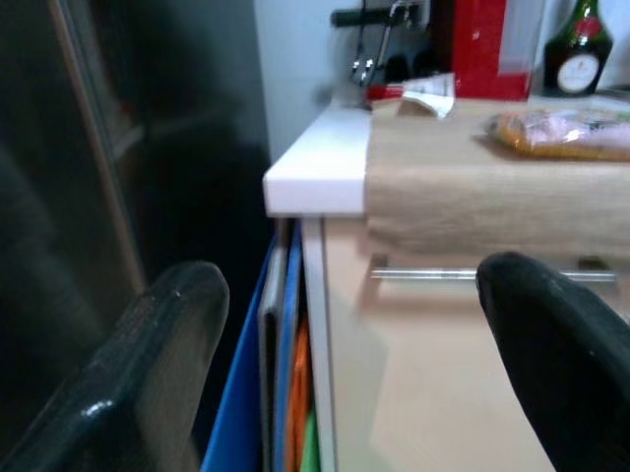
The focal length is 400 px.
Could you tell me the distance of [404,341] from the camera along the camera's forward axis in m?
0.431

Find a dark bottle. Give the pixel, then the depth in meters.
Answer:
[580,44], 0.663 meters

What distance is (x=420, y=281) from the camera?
39.2 cm

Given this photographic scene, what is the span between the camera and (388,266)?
0.385m

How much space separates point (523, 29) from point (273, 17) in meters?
0.466

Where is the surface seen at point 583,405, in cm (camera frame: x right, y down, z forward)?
(4.3, 2.8, 6.5)

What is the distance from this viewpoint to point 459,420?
1.570 feet

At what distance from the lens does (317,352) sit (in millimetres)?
451

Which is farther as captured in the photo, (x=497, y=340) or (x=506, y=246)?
(x=506, y=246)

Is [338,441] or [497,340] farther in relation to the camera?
[338,441]

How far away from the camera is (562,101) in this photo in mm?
642

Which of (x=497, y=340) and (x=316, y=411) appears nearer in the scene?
(x=497, y=340)

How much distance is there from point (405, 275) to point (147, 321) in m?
0.334

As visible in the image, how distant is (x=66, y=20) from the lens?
303 mm

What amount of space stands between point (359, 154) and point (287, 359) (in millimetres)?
196

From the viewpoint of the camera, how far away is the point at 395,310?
41.3 cm

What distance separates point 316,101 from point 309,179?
1.841 ft

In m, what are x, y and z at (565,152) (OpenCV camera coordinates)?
(0.205, -0.069, 0.330)
